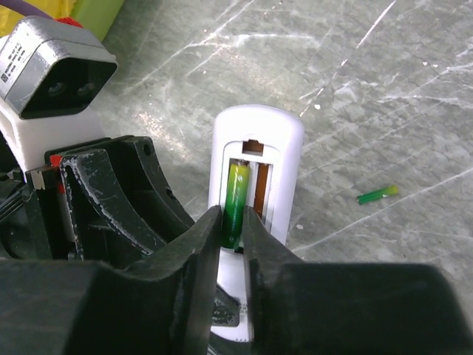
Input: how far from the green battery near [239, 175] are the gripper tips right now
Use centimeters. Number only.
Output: 2
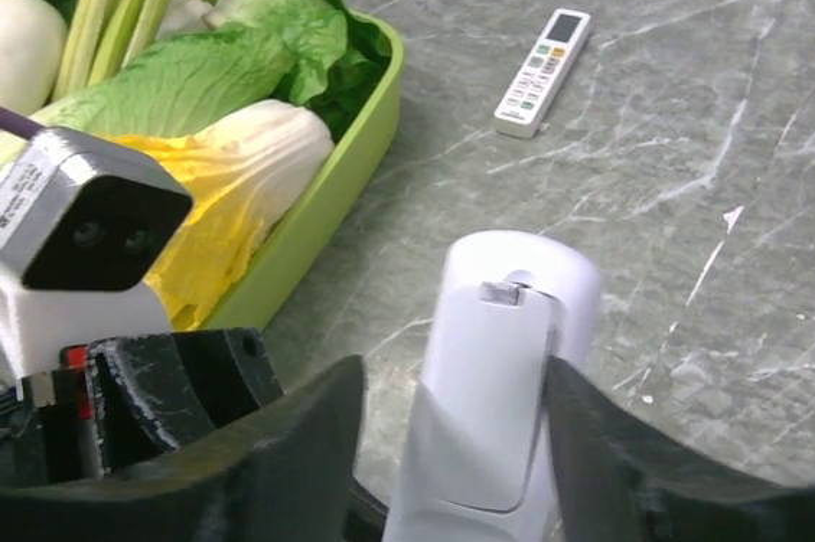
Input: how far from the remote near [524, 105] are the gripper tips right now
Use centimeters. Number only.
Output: 39
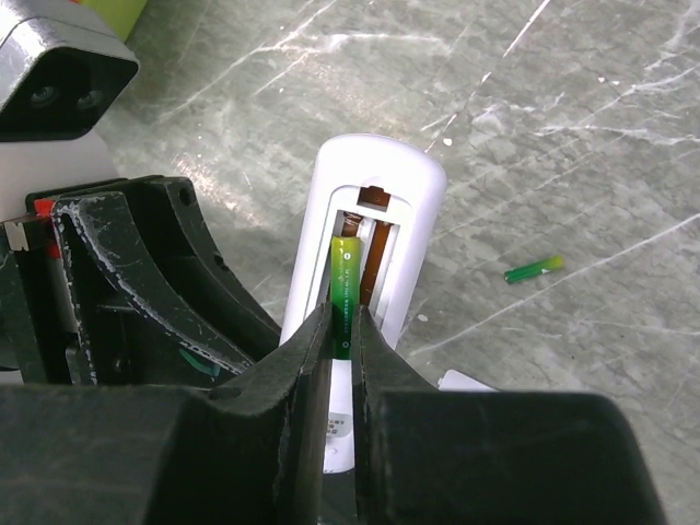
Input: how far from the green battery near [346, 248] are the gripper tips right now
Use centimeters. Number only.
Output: 2
